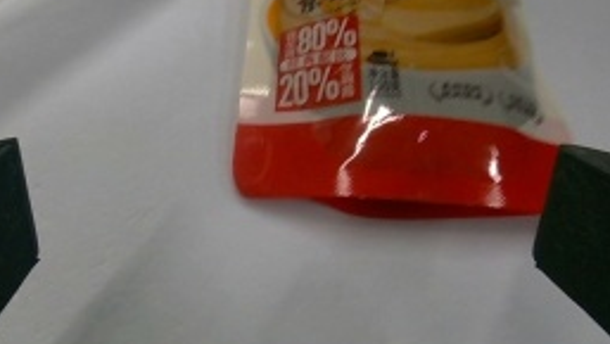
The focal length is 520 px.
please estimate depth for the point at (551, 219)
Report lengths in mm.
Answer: 90 mm.
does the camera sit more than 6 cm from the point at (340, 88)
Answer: Yes.
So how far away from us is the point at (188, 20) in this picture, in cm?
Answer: 16.1 cm.
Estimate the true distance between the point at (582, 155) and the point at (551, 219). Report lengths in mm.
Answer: 12 mm.
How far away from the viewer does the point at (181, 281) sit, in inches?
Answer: 4.7 in.
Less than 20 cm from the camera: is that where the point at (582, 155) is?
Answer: Yes.
